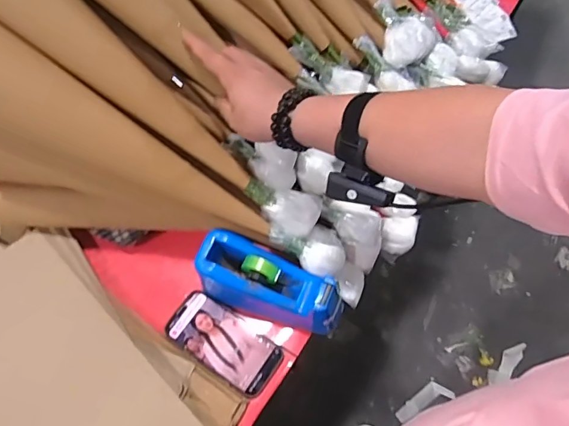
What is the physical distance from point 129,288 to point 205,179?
24.2 cm

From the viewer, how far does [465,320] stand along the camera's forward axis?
4.805ft

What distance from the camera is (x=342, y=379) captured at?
4.519ft

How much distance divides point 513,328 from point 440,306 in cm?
22.5

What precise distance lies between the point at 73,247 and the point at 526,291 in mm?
1370

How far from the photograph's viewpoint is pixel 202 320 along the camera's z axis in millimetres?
678

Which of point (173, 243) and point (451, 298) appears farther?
point (451, 298)

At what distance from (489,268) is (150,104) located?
135.6 cm

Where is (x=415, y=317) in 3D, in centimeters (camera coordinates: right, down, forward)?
(41.7, 33.3, 147.9)

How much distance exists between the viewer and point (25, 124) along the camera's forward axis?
0.522 metres

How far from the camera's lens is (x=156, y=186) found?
1.895 feet

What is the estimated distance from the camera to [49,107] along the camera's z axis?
52.9 centimetres

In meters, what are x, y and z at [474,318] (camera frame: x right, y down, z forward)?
(0.604, 0.338, 1.467)

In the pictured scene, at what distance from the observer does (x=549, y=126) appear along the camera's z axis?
1.027 feet

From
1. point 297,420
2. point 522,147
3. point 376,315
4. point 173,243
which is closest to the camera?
point 522,147

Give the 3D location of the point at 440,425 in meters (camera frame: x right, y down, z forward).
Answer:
(0.124, 0.169, 0.367)

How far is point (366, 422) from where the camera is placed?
4.364 ft

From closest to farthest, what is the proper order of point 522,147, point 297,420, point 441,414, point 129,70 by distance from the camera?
point 522,147, point 441,414, point 129,70, point 297,420

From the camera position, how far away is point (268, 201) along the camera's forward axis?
2.079 ft

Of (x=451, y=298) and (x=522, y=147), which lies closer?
(x=522, y=147)

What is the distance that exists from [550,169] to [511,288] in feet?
4.447

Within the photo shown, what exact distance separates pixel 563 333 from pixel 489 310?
220 mm

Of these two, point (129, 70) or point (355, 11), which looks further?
point (355, 11)
